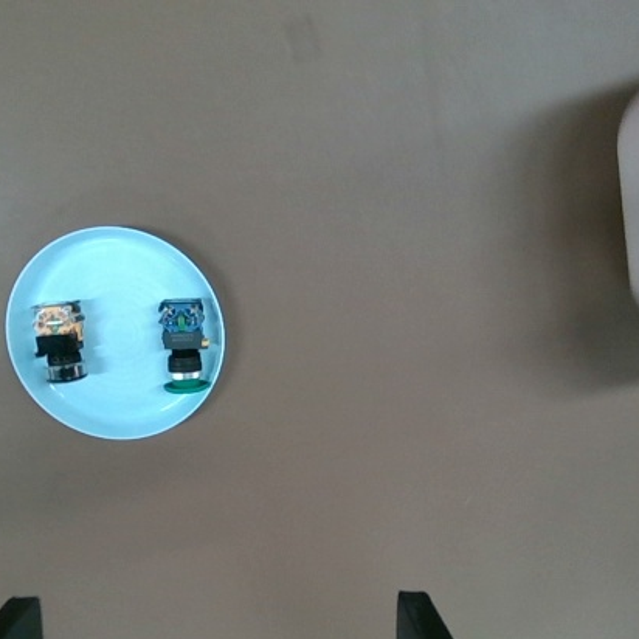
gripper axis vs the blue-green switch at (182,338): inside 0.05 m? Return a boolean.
False
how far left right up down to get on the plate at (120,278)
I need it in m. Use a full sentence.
The end effector points straight at the plate at (120,278) after shifting 0.110 m to the left and 0.117 m up.
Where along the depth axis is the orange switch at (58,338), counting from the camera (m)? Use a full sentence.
Seen from the camera, the orange switch at (58,338) lies at a depth of 0.498 m.
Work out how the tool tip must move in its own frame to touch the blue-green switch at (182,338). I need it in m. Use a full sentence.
The fingertips will meet the blue-green switch at (182,338) after a gripper-frame move of 0.055 m to the left, 0.066 m up and 0.341 m forward.
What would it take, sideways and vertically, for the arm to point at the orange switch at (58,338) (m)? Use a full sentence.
The in-plane displacement between the gripper axis and the orange switch at (58,338) amounts to 0.158 m to the left and 0.066 m up.
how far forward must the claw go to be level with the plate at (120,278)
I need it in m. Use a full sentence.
Projected onto the approach axis, the distance from the fingertips to the plate at (120,278) comes to 0.357 m.
